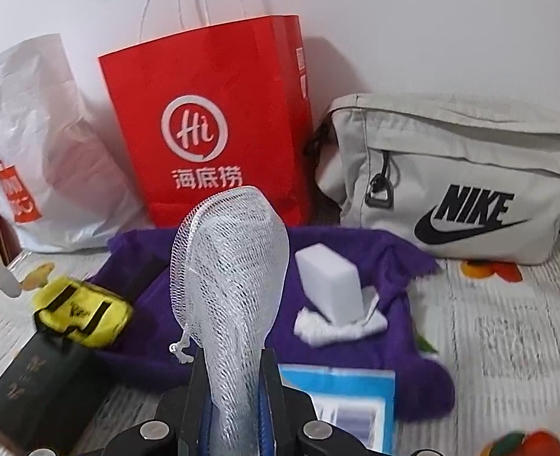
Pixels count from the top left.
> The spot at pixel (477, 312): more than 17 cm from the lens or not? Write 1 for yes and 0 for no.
1
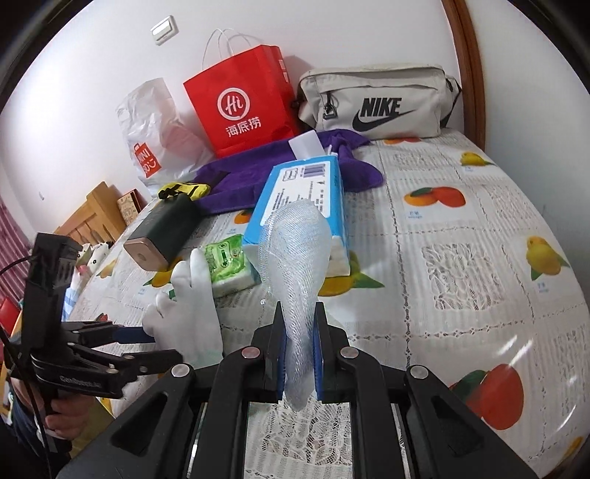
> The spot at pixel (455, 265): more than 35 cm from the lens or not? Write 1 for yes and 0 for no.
0
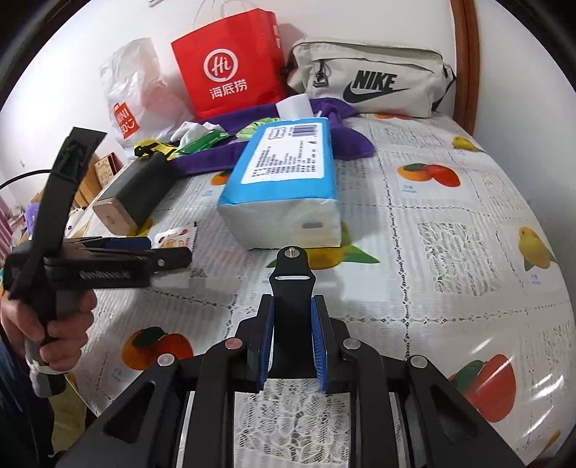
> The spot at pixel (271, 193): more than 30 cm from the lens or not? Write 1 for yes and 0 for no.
0
